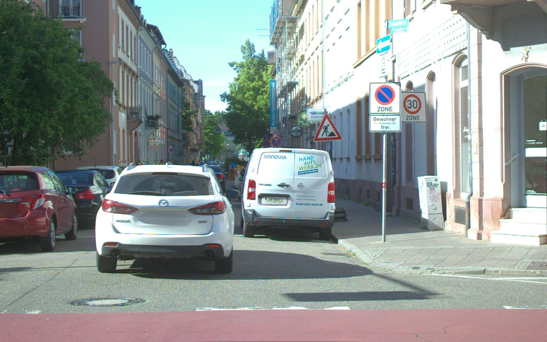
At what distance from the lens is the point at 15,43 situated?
100 ft

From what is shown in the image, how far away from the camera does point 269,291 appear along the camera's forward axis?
11169 millimetres

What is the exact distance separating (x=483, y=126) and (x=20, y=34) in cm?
1827

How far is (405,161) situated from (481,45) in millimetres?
8915

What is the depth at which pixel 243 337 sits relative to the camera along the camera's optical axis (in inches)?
312

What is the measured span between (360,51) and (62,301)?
2774 cm

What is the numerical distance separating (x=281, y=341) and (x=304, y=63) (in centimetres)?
6282

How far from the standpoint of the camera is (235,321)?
870 centimetres

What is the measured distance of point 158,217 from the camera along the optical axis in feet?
39.7

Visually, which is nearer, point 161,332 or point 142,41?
point 161,332

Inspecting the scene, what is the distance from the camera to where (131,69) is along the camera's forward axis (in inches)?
2483

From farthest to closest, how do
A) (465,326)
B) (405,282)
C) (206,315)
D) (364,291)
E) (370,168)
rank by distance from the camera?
(370,168)
(405,282)
(364,291)
(206,315)
(465,326)

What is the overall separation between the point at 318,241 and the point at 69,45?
14.2 metres

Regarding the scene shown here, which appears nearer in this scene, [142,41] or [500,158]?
[500,158]

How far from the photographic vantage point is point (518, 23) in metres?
16.9

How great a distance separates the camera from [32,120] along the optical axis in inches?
1288

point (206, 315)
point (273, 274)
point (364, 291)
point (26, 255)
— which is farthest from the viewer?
point (26, 255)

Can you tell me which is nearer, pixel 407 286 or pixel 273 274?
pixel 407 286

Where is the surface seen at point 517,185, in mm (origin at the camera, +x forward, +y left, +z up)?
(17176, -4327, -309)

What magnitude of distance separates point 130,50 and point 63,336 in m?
55.3

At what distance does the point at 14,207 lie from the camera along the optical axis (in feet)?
54.4

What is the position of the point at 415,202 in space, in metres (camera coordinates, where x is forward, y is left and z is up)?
(25.37, -3.75, -0.89)

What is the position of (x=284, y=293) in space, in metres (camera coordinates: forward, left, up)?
(11.05, -0.15, -1.42)
